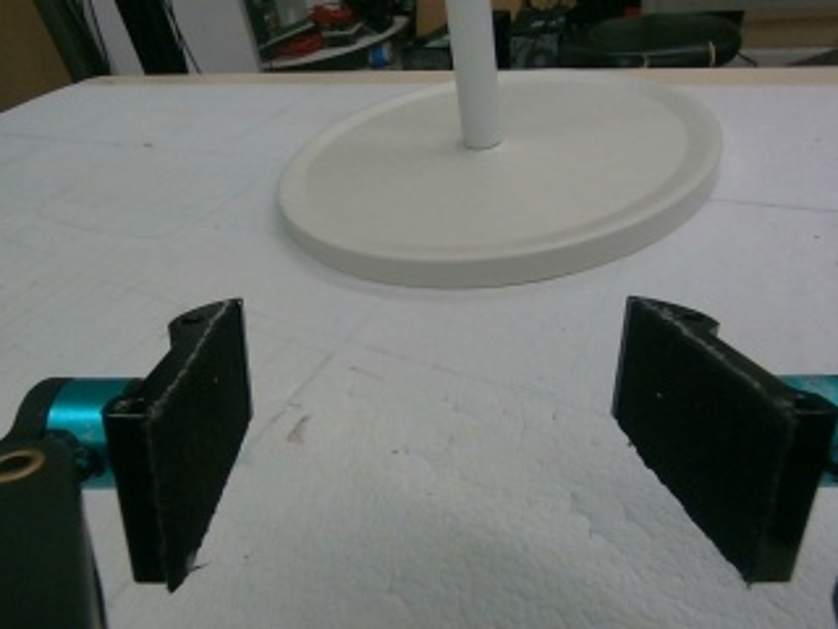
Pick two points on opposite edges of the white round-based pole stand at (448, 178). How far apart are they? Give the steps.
Physical size ≈ 19.2 cm
Opposite edges: (284, 178), (716, 178)
Size in pixels = 716 − 284 = 432 px
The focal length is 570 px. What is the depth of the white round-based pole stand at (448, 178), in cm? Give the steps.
Depth = focal length × physical size / size in pixels = 570 × 19.2 / 432 = 25.3 cm
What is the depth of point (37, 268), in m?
0.292
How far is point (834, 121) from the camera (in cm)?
25.0
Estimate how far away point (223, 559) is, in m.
0.140
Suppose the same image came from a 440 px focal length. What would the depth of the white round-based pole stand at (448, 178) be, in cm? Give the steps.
Depth = focal length × physical size / size in pixels = 440 × 19.2 / 432 = 19.6 cm
